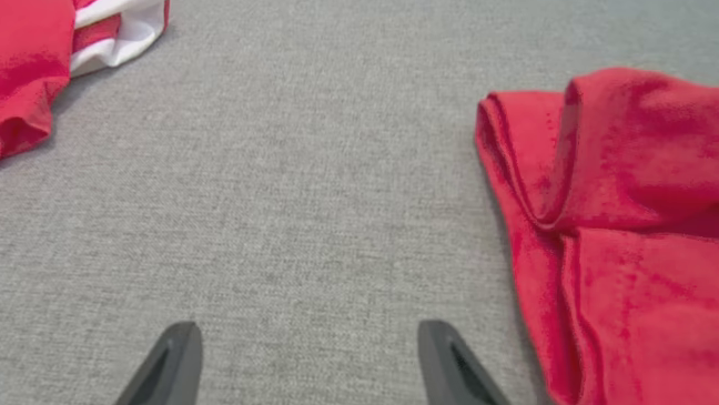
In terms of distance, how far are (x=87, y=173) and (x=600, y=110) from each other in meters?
0.16

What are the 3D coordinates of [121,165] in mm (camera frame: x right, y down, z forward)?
(-84, -13, 191)

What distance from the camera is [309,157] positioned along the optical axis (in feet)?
0.63

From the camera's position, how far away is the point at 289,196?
0.17 metres

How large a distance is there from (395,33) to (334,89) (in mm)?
59

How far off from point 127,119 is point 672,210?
188 millimetres

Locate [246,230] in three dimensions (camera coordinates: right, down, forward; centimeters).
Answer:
(-3.4, 0.8, 16.4)

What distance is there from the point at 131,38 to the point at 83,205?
0.377 ft

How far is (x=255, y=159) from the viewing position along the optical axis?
0.19 meters

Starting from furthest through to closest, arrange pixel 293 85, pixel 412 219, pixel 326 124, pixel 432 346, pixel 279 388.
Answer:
pixel 293 85, pixel 326 124, pixel 412 219, pixel 279 388, pixel 432 346

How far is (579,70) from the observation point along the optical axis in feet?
0.77

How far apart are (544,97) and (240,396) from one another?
5.16 inches

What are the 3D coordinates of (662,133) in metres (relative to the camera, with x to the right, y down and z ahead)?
(0.075, -0.017, 0.142)

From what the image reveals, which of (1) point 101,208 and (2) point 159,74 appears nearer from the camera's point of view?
(1) point 101,208

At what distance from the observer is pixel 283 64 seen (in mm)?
245

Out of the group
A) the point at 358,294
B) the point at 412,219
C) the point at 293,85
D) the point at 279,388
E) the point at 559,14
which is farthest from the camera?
the point at 559,14

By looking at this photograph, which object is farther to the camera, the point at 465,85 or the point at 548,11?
the point at 548,11

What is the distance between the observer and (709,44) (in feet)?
0.85

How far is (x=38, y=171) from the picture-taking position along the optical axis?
0.626 feet

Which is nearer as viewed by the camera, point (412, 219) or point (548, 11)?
point (412, 219)

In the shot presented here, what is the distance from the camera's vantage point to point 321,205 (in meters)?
0.17

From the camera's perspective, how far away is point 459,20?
0.28 metres

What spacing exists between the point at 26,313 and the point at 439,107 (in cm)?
15.6
